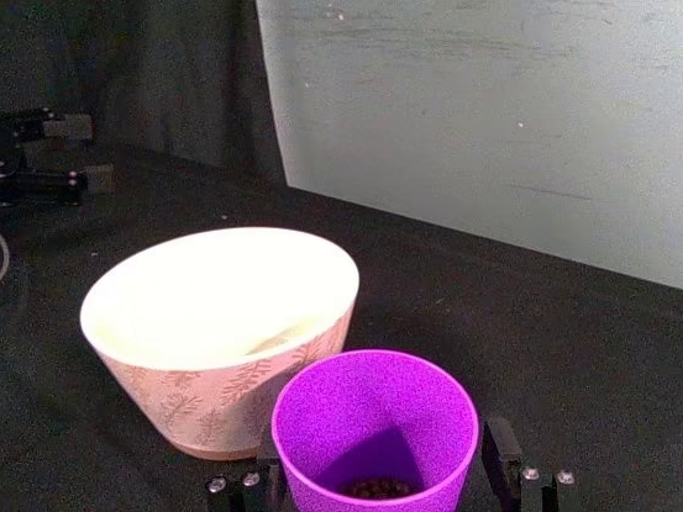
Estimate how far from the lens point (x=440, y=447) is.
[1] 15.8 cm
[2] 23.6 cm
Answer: 1
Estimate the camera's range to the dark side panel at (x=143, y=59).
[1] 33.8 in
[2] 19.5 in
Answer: 1
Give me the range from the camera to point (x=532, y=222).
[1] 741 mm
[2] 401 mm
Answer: 1
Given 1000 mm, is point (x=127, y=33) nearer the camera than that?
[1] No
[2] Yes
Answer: 2
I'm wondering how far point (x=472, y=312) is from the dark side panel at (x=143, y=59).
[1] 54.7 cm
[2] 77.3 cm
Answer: 2
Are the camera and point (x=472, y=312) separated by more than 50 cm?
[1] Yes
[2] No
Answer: 2
